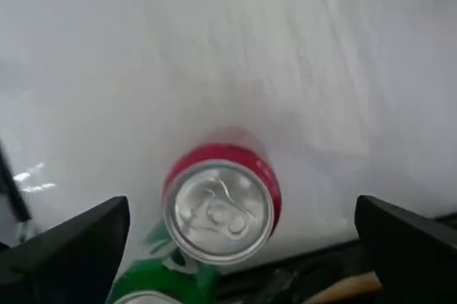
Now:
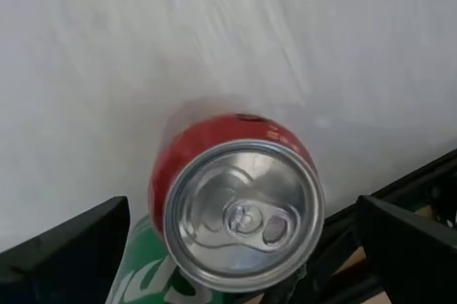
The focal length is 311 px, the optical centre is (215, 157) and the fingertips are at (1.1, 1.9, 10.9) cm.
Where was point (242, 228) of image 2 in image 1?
[215, 219]
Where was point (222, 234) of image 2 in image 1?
[201, 220]
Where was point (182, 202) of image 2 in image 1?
[181, 195]
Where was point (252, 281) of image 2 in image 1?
[218, 258]
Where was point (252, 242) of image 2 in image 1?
[221, 230]
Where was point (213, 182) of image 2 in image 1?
[202, 185]
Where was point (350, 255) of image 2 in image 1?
[335, 285]
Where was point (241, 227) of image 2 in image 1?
[214, 218]
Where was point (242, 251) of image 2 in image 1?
[215, 236]
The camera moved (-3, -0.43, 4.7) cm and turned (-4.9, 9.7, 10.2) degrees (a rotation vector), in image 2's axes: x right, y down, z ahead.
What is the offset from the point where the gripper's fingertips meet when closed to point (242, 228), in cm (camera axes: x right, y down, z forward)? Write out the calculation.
Match in image 1: (215, 219)
Lens distortion: small
With the camera's turn undone = (215, 219) rotated by (4.9, -9.7, -10.2) degrees = (171, 196)
Disparity in x = 171 − 242 = -71 px
Pixels from centre = 171 − 215 = -44 px
Depth = (focal length × move right − pixels from centre × move ahead) ÷ disparity = (311 × (-3) − (-44) × 4.7) ÷ (-71) = (-933 − (-206.8)) ÷ (-71) = -726.2 ÷ (-71) = 10.2 cm
Right of the camera = (x − centre x) × depth ÷ focal length = (242 − 215) × 10.2 ÷ 311 = 0.9 cm
Down from the camera = (y − centre y) × depth ÷ focal length = (228 − 157) × 10.2 ÷ 311 = 2.3 cm
From the fingertips = (right, down, depth) − fingertips = (0.9, 2.3, 10.2) − (1.1, 1.9, 10.9) = (-0.2, 0.4, -0.7) cm
Would the fingertips close on that exact spot? yes
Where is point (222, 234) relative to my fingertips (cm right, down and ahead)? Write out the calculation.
Match in image 1: (201, 220)
Lens distortion: small
With the camera's turn undone = (201, 220) rotated by (4.9, -9.7, -10.2) degrees = (157, 200)
Disparity in x = 157 − 222 = -65 px
Pixels from centre = 157 − 215 = -58 px
Depth = (focal length × move right − pixels from centre × move ahead) ÷ disparity = (311 × (-3) − (-58) × 4.7) ÷ (-65) = (-933 − (-272.6)) ÷ (-65) = -660.4 ÷ (-65) = 10.2 cm
Right of the camera = (x − centre x) × depth ÷ focal length = (222 − 215) × 10.2 ÷ 311 = 0.2 cm
Down from the camera = (y − centre y) × depth ÷ focal length = (234 − 157) × 10.2 ÷ 311 = 2.5 cm
From the fingertips = (right, down, depth) − fingertips = (0.2, 2.5, 10.2) − (1.1, 1.9, 10.9) = (-0.9, 0.6, -0.7) cm
Would the fingertips close on that exact spot? yes
